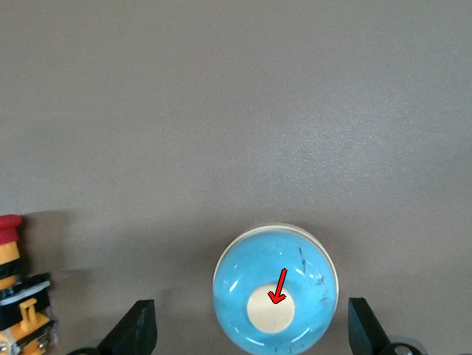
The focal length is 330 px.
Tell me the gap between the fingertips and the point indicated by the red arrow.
I estimate 2.7 centimetres.
